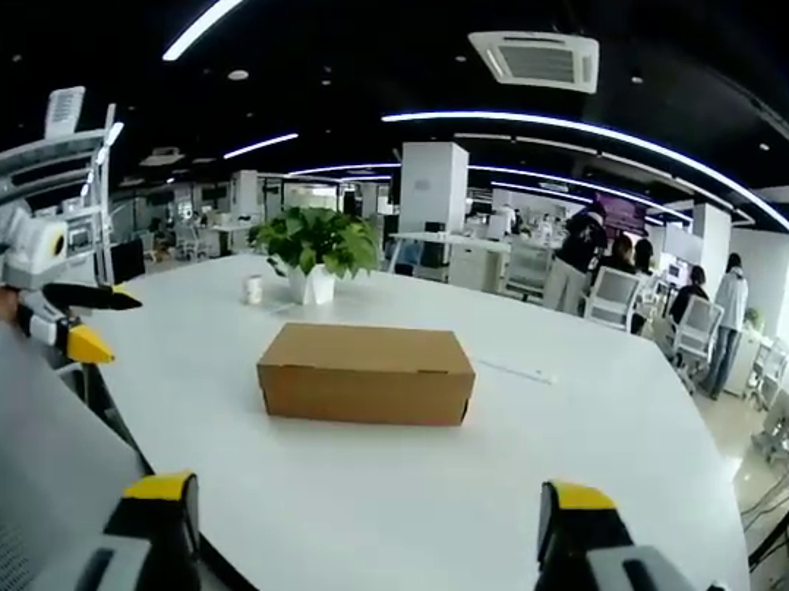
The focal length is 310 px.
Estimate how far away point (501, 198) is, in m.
5.62
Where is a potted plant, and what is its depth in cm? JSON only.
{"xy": [322, 245], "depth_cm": 82.1}
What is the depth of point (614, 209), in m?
2.25
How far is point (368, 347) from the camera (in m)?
0.46
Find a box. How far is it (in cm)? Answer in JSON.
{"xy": [319, 370], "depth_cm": 39.9}
